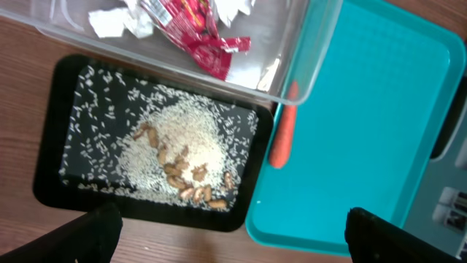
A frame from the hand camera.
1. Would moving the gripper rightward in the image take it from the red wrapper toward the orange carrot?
yes
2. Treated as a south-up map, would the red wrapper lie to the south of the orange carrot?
yes
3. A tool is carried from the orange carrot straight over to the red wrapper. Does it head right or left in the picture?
left
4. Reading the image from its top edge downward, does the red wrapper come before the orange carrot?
yes
